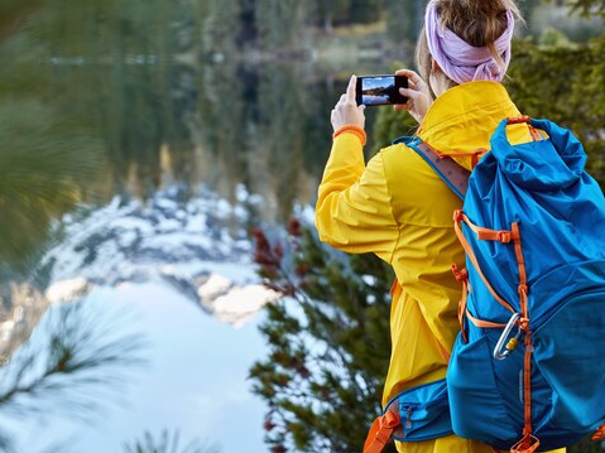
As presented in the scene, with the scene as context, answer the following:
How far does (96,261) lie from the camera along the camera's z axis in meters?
0.79

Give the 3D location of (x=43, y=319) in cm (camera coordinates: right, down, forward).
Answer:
(-25, 9, 87)

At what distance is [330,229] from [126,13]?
3.73 feet

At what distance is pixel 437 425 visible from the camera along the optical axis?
1.64 metres

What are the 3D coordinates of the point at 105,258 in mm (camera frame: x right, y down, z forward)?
(-176, 28, 805)

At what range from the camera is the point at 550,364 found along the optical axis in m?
1.42

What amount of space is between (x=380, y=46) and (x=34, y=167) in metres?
32.2

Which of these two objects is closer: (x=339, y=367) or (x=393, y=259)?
(x=393, y=259)

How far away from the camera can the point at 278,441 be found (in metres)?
4.40

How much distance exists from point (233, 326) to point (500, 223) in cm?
708

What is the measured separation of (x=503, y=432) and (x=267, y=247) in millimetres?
3016

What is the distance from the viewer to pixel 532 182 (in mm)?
1452

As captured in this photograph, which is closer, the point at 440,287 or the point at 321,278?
the point at 440,287

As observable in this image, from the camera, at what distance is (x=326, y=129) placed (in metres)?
17.5

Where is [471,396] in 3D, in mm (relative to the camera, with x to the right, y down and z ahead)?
(280, 282, 1500)

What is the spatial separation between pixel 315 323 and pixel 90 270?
373 centimetres

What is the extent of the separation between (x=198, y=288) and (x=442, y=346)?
325 inches

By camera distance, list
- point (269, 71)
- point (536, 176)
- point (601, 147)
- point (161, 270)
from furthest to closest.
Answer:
point (269, 71) → point (161, 270) → point (601, 147) → point (536, 176)

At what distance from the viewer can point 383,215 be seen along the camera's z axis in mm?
1607

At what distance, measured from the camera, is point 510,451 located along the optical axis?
60.3 inches

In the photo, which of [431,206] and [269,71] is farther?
[269,71]

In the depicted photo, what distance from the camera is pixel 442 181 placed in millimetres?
1583

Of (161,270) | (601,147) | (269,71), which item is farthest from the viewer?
(269,71)
